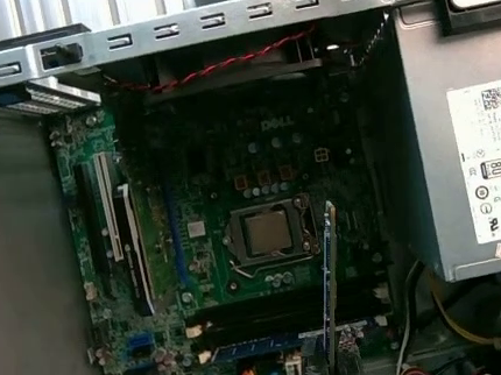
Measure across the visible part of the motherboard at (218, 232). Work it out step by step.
Real size ≈ 24.5 cm
Edges: (78, 259), (377, 203)
Size in the image = √((377 - 78)² + (259 - 203)²) = 304 px
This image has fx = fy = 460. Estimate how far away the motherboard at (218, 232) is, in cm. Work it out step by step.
Depth = focal length · real size / size in the image = 460 · 24.5 / 304 = 37.1 cm
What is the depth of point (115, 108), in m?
0.307
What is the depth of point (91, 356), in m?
0.358
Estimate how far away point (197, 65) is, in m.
0.226
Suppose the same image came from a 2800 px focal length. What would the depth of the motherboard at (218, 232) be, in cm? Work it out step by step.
Depth = focal length · real size / size in the image = 2800 · 24.5 / 304 = 225.7 cm
